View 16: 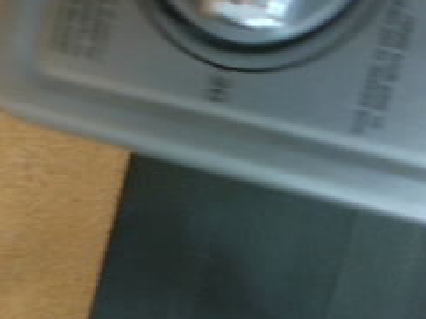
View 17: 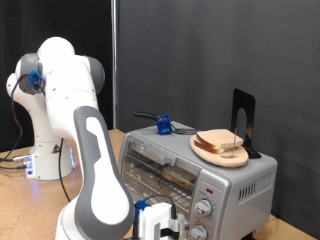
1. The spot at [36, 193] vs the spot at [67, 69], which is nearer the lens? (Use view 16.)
the spot at [67, 69]
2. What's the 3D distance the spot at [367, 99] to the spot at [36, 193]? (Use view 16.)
0.248 m
